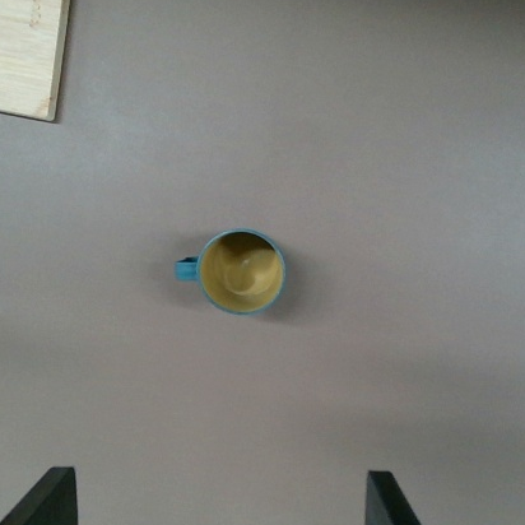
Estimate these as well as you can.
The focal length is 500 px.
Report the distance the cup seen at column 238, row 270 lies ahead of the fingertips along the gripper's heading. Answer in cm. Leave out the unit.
40
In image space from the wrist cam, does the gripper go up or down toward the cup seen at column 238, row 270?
up
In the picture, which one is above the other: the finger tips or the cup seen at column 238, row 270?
the cup seen at column 238, row 270
